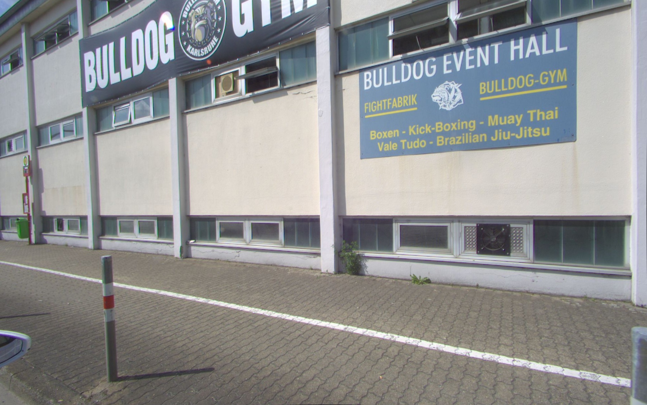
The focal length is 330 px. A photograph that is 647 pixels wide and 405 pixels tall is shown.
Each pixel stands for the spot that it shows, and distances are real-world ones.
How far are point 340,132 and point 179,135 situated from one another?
4429mm

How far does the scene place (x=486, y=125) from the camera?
184 inches

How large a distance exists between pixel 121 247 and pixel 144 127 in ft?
11.4

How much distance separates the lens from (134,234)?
946cm

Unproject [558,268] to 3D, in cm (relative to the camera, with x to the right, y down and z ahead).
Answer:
(306, 75, 432)

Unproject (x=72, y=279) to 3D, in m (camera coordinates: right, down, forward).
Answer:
(-4.81, 1.30, 6.33)

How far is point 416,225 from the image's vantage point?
17.5 feet

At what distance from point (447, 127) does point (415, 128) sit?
0.49 metres

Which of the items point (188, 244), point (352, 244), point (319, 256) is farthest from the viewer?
point (188, 244)

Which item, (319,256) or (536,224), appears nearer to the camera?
(536,224)

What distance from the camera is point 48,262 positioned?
829 centimetres

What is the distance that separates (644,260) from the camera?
3811 millimetres

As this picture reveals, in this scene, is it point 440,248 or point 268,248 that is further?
point 268,248

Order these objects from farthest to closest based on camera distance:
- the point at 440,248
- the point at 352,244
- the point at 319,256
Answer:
the point at 319,256 > the point at 352,244 > the point at 440,248

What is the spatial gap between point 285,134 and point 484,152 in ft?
11.8

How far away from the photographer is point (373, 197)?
566cm

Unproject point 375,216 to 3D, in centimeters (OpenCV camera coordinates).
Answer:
(88, 13, 563)

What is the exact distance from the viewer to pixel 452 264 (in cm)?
501

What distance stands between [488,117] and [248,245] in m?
5.13

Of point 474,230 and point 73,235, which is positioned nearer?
point 474,230

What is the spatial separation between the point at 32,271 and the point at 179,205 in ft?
10.6

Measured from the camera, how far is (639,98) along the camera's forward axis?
380cm

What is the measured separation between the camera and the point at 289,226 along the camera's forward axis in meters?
6.57
